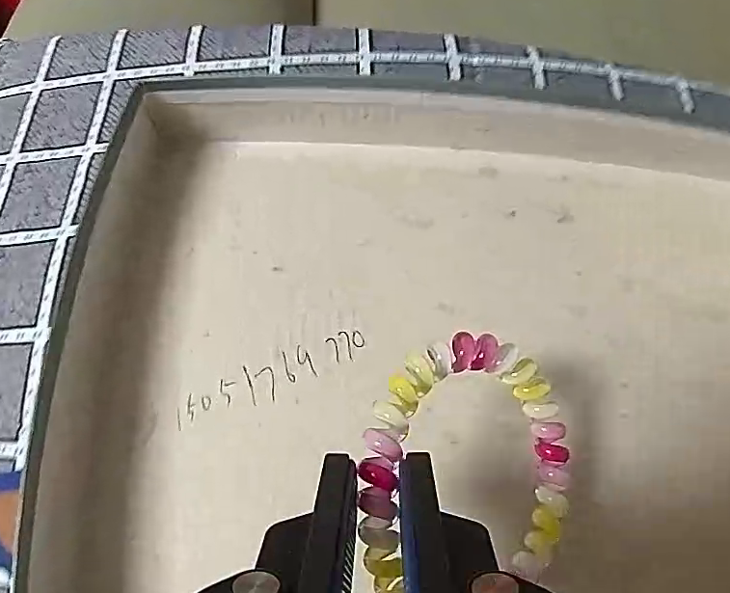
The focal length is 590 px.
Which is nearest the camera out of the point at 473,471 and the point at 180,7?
point at 473,471
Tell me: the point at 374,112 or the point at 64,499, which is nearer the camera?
point at 64,499
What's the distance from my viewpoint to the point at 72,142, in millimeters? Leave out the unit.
231
